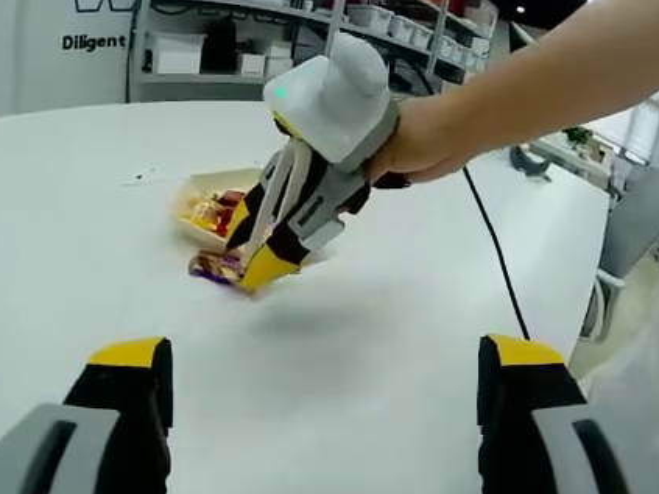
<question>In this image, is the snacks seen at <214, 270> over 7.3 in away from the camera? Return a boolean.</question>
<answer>true</answer>
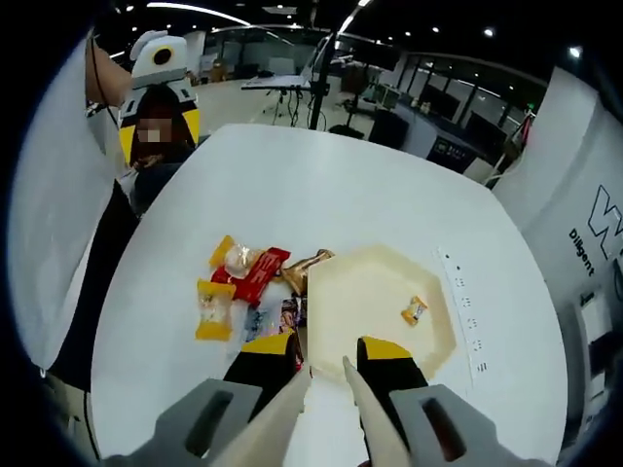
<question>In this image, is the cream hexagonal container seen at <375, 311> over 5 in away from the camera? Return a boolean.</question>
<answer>true</answer>
